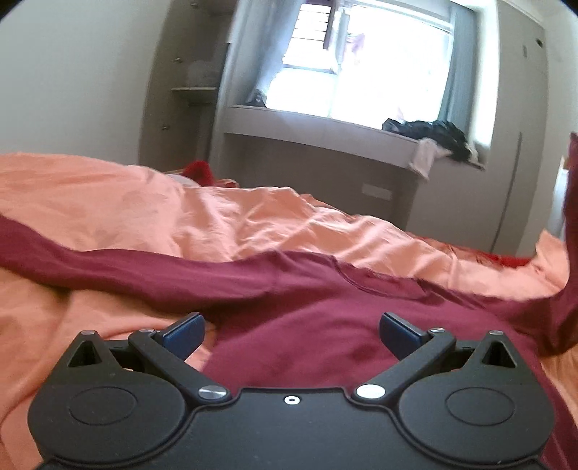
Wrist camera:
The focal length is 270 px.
deeper object, the spot at pixel (x=241, y=85) vs the spot at pixel (x=237, y=212): spot at pixel (x=241, y=85)
distance the spot at pixel (x=488, y=57) to the spot at pixel (x=217, y=224) (cm): 233.8
lens-to-spot at pixel (x=217, y=224) distance (cm): 53.3
the spot at pixel (x=224, y=329) distance to camera (cm): 28.9
range to the spot at pixel (x=231, y=348) (cm): 23.8
the spot at pixel (x=488, y=57) z distance from camera (cm): 129.1
